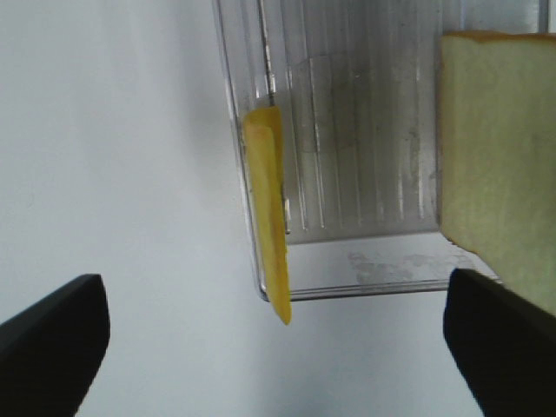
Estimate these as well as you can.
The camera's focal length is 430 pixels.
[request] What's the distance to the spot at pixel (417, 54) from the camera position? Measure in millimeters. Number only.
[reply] 226
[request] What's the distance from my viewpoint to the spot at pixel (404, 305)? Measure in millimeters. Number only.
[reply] 268
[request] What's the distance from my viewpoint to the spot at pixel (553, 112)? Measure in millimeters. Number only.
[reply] 144
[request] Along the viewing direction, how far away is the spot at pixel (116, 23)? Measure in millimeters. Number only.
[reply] 224
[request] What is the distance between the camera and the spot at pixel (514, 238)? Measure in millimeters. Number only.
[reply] 174
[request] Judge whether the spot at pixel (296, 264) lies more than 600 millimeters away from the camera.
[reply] no
